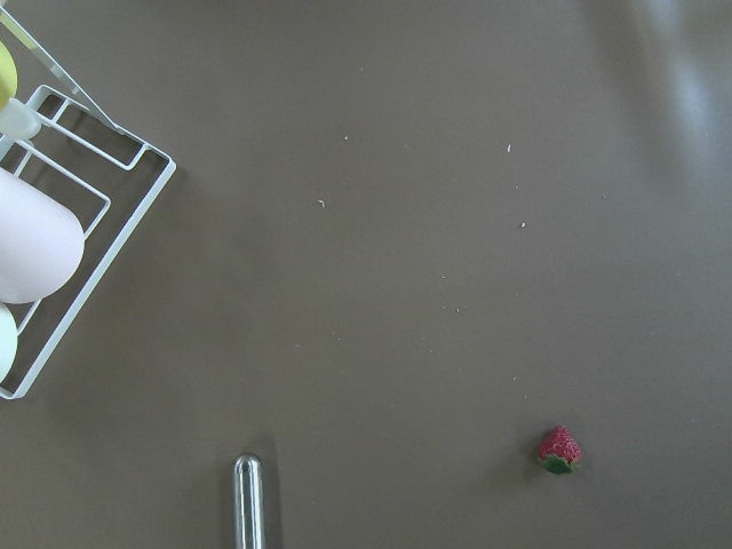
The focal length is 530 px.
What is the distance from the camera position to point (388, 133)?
0.47 metres

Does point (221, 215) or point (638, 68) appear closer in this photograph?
point (221, 215)

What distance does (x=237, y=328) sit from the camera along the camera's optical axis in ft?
1.44

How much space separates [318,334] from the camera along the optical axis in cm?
44.2

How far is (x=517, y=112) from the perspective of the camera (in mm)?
484

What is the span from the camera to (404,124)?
1.559ft

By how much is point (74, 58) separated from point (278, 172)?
205mm

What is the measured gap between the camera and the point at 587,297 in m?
0.46

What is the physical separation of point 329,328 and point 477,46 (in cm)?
29.3

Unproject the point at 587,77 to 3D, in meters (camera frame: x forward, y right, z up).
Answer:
(0.495, 0.205, 0.187)

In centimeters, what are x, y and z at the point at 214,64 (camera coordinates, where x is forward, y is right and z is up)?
(47.2, -13.5, 18.9)

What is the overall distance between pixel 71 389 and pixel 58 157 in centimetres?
19.4

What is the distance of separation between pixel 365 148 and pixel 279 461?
0.27 meters

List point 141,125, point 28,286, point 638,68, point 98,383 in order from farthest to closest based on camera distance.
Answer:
1. point 638,68
2. point 141,125
3. point 98,383
4. point 28,286

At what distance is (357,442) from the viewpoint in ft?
1.41

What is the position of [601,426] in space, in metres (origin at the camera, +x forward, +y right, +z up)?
(0.446, 0.197, -0.125)

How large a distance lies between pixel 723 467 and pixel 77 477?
52.8 centimetres

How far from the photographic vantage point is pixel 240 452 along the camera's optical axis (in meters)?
0.42

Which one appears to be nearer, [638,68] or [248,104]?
[248,104]

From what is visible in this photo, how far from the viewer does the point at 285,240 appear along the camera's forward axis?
17.80 inches

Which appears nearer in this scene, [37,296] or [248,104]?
[37,296]

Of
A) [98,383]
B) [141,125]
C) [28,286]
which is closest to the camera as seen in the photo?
[28,286]

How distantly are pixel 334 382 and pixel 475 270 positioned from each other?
0.15 meters
